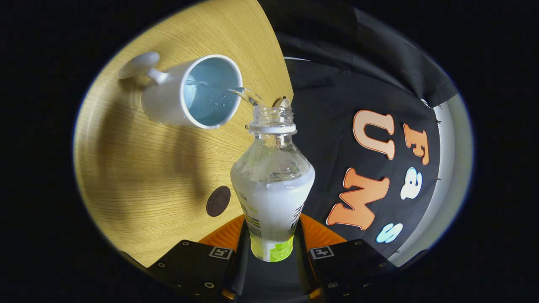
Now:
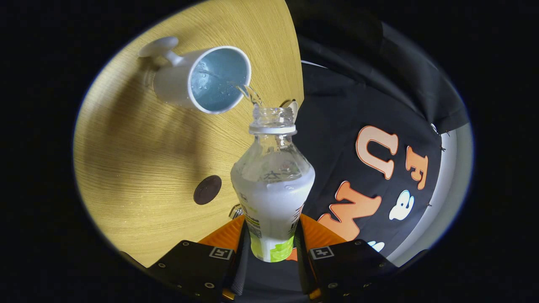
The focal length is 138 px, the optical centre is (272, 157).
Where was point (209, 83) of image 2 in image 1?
[199, 95]
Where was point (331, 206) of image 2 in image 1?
[341, 195]
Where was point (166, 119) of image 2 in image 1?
[163, 140]
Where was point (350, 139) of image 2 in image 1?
[346, 125]
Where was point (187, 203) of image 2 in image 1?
[202, 217]
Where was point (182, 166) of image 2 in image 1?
[190, 183]
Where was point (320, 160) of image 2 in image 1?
[319, 154]
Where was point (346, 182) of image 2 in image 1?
[351, 169]
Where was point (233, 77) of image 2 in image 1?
[224, 86]
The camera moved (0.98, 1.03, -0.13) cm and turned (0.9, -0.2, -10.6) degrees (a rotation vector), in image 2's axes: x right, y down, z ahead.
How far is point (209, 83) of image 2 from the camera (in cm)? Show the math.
In image 1: (199, 95)
Lens distortion: too large to triangulate
Depth ≈ 15.0 cm
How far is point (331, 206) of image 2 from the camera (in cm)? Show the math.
In image 1: (341, 195)
Lens distortion: too large to triangulate
Depth ≈ 59.8 cm
